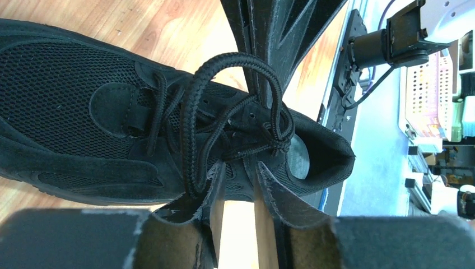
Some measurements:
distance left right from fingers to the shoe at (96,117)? Left 69 mm.
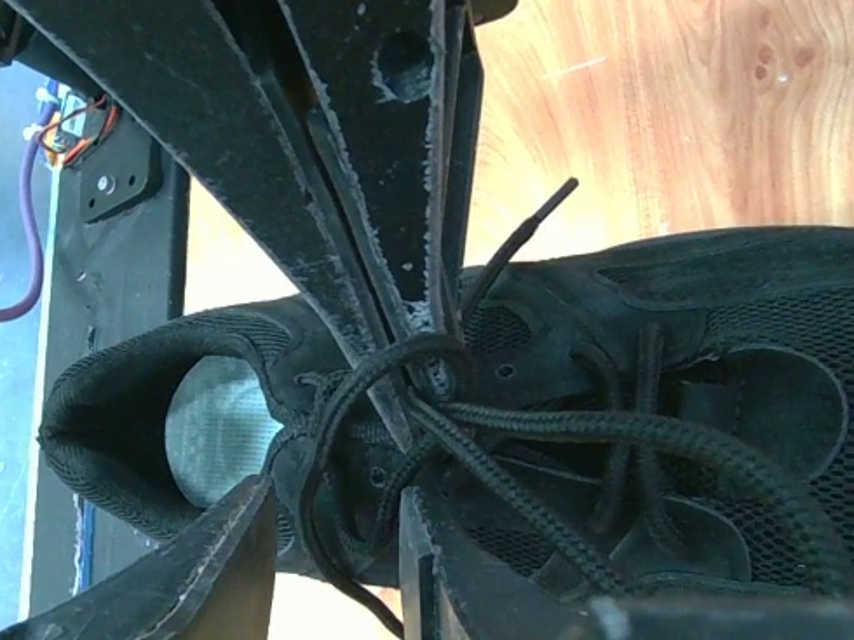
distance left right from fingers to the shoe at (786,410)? Right 83 mm.
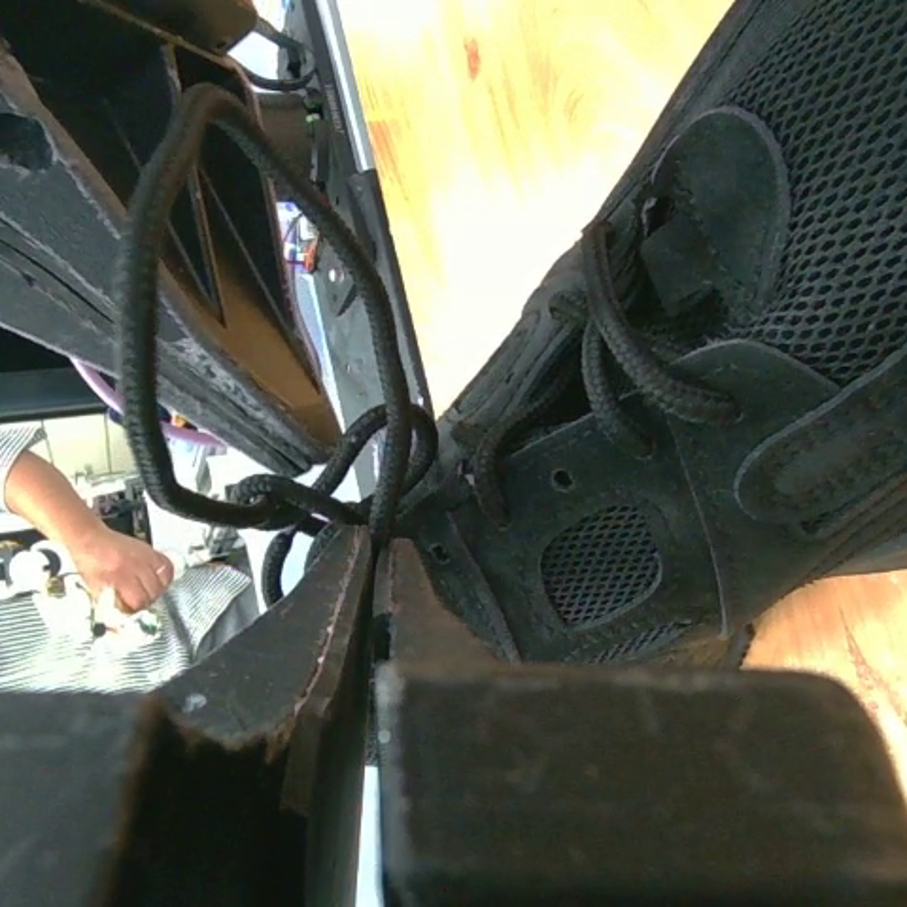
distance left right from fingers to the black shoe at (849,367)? Right 62 mm.
